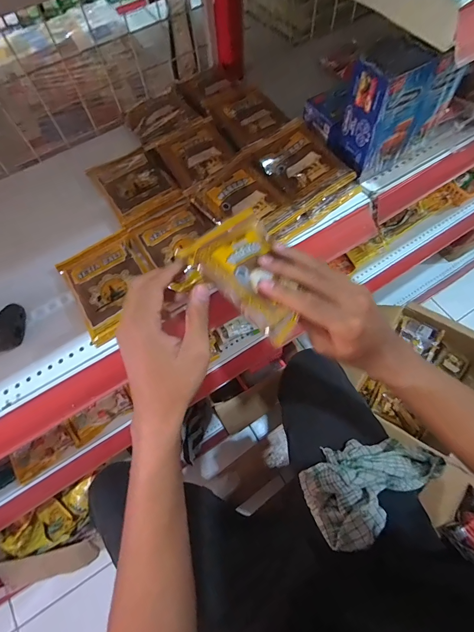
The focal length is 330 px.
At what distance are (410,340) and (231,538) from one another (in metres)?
0.68

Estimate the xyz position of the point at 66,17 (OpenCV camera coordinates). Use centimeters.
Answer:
(-36.2, -63.4, 69.5)

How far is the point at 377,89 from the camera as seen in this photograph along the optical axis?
338 mm

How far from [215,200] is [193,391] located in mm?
245

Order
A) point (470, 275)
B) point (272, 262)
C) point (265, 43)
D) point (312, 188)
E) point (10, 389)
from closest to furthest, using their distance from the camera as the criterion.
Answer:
point (272, 262)
point (10, 389)
point (312, 188)
point (265, 43)
point (470, 275)

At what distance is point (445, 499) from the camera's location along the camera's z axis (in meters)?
0.74

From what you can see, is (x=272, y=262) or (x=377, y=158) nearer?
(x=272, y=262)

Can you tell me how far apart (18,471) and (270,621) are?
1.529ft

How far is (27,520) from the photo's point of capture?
696mm

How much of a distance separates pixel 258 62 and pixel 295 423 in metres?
0.77

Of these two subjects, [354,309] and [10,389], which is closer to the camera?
[354,309]

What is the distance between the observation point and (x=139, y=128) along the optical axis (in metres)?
0.49

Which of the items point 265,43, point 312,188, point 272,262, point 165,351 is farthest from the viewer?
point 265,43

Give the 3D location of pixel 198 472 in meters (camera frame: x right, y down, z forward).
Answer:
(-0.120, 0.482, 1.010)

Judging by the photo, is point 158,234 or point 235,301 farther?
point 158,234

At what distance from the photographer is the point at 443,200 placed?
2.508 ft

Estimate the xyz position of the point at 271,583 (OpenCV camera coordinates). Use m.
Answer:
(0.050, 0.397, 0.485)

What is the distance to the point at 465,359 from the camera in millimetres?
870

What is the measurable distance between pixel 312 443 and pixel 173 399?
0.39 meters

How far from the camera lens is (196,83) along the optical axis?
51.3 centimetres

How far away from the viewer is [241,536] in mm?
520

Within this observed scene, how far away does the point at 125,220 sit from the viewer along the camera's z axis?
431mm

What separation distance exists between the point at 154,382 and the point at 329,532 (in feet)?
1.24
